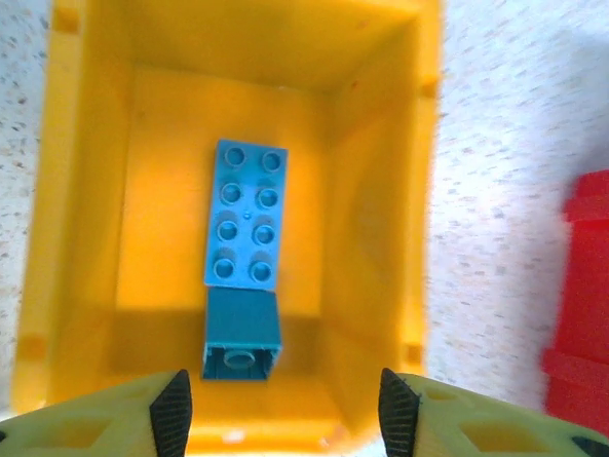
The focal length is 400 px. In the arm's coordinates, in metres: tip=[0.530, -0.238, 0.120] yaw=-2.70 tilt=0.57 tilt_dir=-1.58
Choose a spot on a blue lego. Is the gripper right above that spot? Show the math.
Blue lego: at (250, 169)
Spot straight below the gripper: (239, 336)
Error right in the image ~ 0.005 m
Error up in the image ~ 0.069 m
Image right, in the arm's axes = (cos(yaw), sin(yaw)) = (cos(-2.70), sin(-2.70)) = (-0.904, -0.427)
Image up, in the arm's axes = (-sin(yaw), cos(yaw)) = (0.427, -0.904)
Move = error right * image right + error up * image up = 0.005 * (-0.904, -0.427) + 0.069 * (0.427, -0.904) = (0.025, -0.065) m
Target = tip + move = (0.530, -0.238) + (0.025, -0.065) = (0.555, -0.303) m
Length of the move = sqrt(0.025**2 + (-0.065)**2) = 0.070 m
Lined up (within 0.02 m)? 0.070 >= 0.02, so no
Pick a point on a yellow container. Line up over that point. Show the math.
Yellow container: at (329, 81)
Spot straight below the gripper: (239, 336)
Error right in the image ~ 0.042 m
Error up in the image ~ 0.113 m
Image right, in the arm's axes = (cos(yaw), sin(yaw)) = (cos(-2.70), sin(-2.70)) = (-0.904, -0.427)
Image up, in the arm's axes = (-sin(yaw), cos(yaw)) = (0.427, -0.904)
Move = error right * image right + error up * image up = 0.042 * (-0.904, -0.427) + 0.113 * (0.427, -0.904) = (0.010, -0.120) m
Target = tip + move = (0.530, -0.238) + (0.010, -0.120) = (0.540, -0.358) m
Length of the move = sqrt(0.010**2 + (-0.120)**2) = 0.120 m
Already lined up (within 0.02 m)? 0.120 >= 0.02, so no
